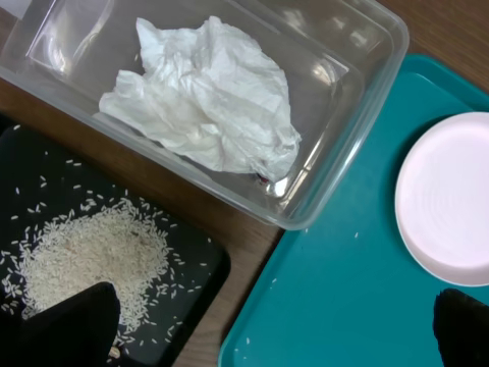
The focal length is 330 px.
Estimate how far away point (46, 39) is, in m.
0.317
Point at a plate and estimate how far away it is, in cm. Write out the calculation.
Location: (475, 192)
Endpoints: (475, 112), (475, 285)
Span in pixels = 285 - 112 = 173 px
True span: about 19.2 cm
Distance = focal length * true span / span in pixels = 330 * 19.2 / 173 = 36.6 cm
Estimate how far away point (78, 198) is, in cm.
32.8
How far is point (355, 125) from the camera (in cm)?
26.2
